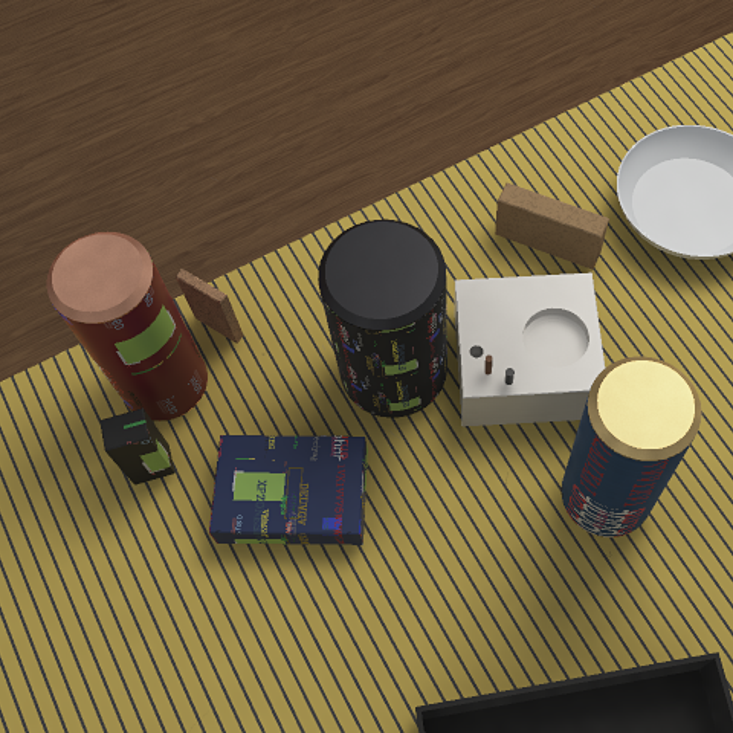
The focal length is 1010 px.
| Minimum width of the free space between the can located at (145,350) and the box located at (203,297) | 0.7 inches |
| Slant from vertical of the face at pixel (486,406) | 0 degrees |
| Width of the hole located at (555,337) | 1.5 inches |
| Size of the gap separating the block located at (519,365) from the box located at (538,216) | 1.1 inches |
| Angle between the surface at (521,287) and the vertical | 90 degrees |
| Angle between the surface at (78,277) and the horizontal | 0 degrees |
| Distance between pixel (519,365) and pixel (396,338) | 3.7 inches |
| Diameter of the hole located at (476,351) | 0.3 inches |
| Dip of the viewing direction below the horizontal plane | 64 degrees |
